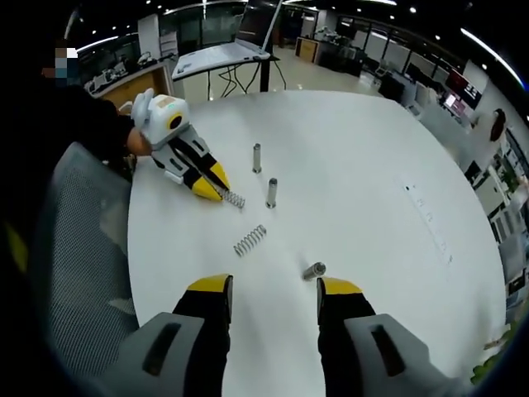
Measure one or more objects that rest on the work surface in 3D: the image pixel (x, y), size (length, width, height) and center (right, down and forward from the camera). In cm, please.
metal pin: [271, 197]; [1.3, 1.2, 5.8]; [1.0, -0.4, 25.2] cm
metal pin: [257, 148]; [1.1, 0.9, 5.7]; [-1.4, -6.4, 29.1] cm

